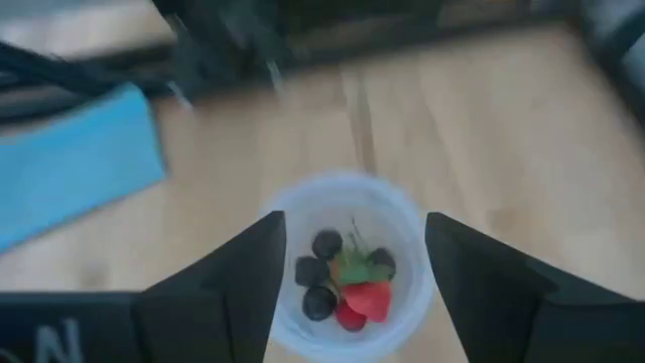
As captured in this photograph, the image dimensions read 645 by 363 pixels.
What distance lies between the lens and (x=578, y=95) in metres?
0.309

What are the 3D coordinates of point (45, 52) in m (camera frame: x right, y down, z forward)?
(-0.376, -0.173, 0.442)

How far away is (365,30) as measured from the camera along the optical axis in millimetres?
369

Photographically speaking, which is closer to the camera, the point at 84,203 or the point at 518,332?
the point at 518,332

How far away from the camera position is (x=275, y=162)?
323 mm

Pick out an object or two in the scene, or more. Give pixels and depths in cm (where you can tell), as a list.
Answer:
- tupperware [349,264]: 24.1 cm
- red strawberry [365,299]

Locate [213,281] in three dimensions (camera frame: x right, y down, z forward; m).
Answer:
(-0.021, 0.020, 0.063)

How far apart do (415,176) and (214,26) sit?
226 millimetres

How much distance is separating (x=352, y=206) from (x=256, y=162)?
0.135m

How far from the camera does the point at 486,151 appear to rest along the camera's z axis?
297 mm

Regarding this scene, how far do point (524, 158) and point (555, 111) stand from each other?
0.205 ft

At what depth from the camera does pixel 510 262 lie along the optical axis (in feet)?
0.240

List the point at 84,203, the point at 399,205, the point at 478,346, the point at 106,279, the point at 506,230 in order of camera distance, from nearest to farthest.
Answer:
the point at 478,346 → the point at 399,205 → the point at 506,230 → the point at 106,279 → the point at 84,203

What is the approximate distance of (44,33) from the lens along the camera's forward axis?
0.461 metres

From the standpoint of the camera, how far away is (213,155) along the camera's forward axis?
13.27 inches

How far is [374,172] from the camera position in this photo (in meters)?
0.303

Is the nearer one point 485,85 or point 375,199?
point 375,199

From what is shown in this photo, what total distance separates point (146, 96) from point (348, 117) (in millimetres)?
233
